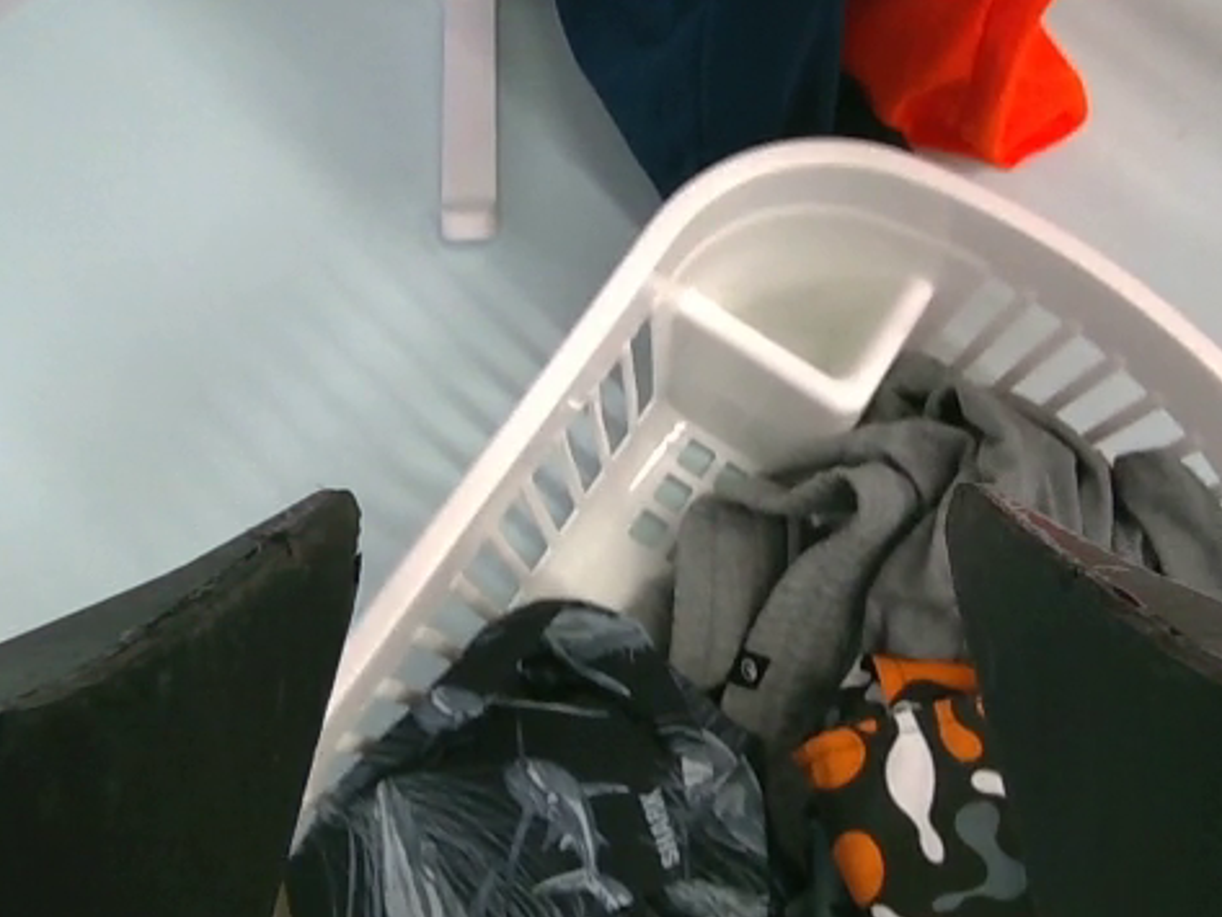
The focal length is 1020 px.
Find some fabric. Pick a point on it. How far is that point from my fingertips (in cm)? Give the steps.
Where the fingertips would meet: at (647, 497), depth ~ 14.9 cm
Fabric: at (559, 817), depth ~ 33.8 cm
Forward = object depth - fingertip depth = 33.8 - 14.9 = 18.9 cm
Right of the fingertips ~ -3.2 cm
Down from the fingertips ~ 13.1 cm
Straight-line distance = sqrt(forward**2 + right**2 + down**2) = sqrt(18.9**2 + (-3.2)**2 + 13.1**2) = 23.2 cm
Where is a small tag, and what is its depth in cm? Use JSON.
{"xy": [747, 675], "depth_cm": 44.5}
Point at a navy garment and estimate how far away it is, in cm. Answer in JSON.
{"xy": [714, 55], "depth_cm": 36.7}
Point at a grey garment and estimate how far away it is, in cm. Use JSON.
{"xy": [812, 566], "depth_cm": 42.7}
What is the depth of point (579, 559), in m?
0.485
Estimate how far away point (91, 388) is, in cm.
51.3
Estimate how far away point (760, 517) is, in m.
0.449
